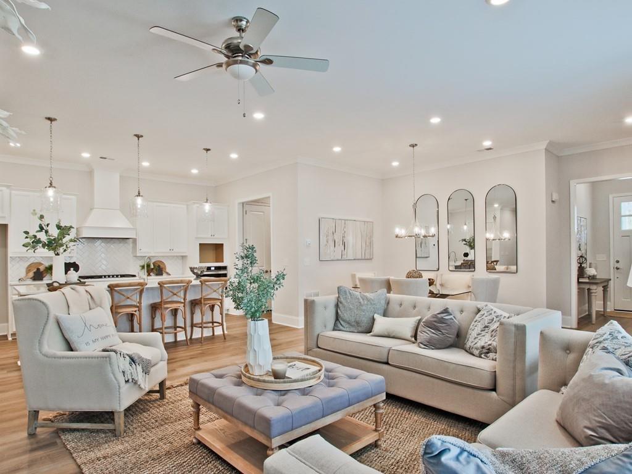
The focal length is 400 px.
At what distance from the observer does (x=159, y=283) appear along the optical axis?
17.4 ft

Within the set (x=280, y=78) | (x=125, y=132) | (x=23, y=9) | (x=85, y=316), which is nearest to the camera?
(x=23, y=9)

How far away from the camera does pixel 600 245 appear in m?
8.30

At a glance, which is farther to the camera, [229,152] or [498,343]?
[229,152]

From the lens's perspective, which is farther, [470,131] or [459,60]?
[470,131]

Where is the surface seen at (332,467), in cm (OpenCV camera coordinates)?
(4, 59, 101)

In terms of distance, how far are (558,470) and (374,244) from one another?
7272 millimetres

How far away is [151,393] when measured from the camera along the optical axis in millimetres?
3549

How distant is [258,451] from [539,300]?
17.2 ft

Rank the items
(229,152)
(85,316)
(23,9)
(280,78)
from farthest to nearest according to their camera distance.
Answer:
1. (229,152)
2. (280,78)
3. (85,316)
4. (23,9)

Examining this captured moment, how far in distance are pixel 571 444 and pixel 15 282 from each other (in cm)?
697

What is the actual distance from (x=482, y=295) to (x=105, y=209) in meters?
6.44

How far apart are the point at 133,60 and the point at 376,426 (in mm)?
3421

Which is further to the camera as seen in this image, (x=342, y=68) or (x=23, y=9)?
(x=342, y=68)

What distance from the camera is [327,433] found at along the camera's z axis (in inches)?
101

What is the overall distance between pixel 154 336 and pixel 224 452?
151 cm

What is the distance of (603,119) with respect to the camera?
494cm

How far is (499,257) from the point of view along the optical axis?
21.3ft

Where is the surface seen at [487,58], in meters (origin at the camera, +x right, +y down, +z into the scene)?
(1.46, -1.52, 3.36)

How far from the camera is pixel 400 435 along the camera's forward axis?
2.72 m

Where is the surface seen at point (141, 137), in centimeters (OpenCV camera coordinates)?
(-245, -139, 556)

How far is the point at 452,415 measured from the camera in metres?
3.05

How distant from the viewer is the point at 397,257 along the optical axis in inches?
316
